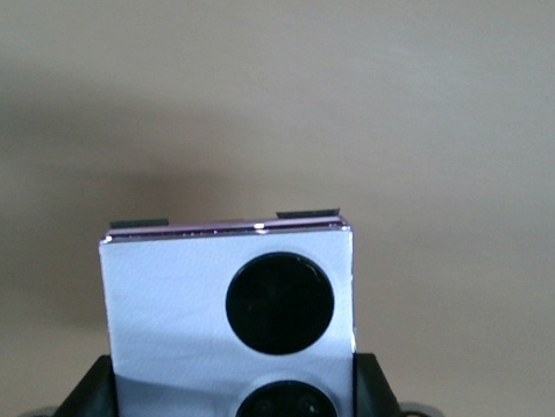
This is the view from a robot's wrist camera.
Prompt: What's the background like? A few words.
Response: Plain beige-grey surface

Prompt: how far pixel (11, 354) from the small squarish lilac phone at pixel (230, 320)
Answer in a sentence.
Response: The Euclidean distance from pixel (11, 354) to the small squarish lilac phone at pixel (230, 320) measures 19.2 centimeters.

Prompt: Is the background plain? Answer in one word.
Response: Yes

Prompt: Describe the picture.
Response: A pale, squarish object with dark round circles on its face, which looks like a folded flip phone, is between black gripper fingers against a plain beige-grey background.

